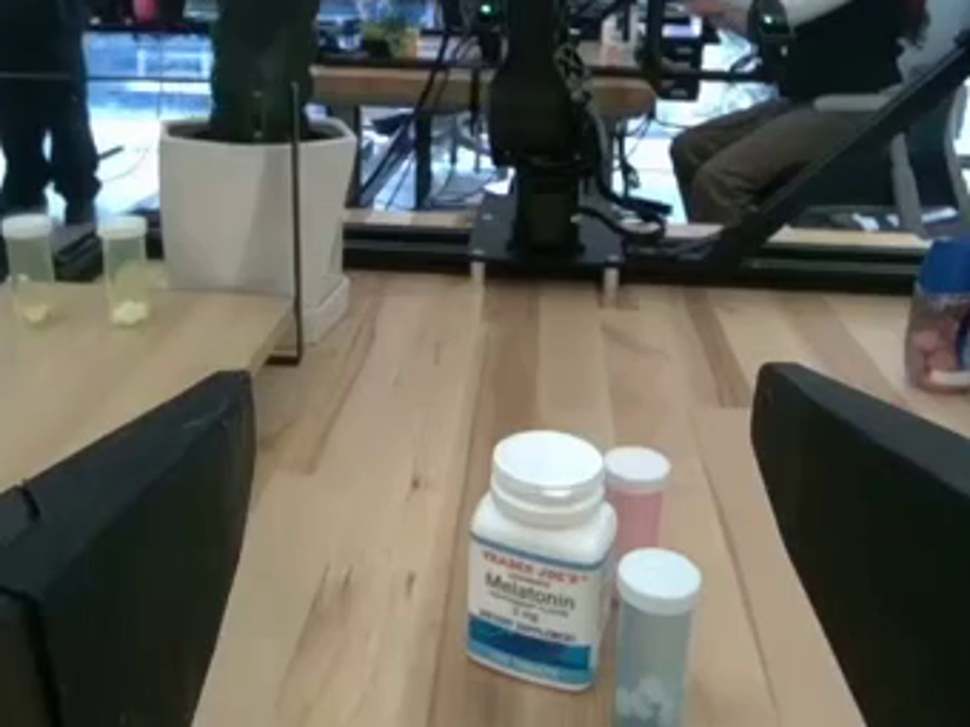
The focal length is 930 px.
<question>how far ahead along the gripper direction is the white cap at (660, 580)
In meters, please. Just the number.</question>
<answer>0.146</answer>
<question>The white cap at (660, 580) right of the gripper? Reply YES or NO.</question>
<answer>YES</answer>
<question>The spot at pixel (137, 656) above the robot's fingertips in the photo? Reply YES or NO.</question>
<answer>NO</answer>
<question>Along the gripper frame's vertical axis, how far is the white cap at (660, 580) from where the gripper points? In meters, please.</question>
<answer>down: 0.146</answer>
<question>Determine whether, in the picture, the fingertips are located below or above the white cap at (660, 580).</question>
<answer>above</answer>
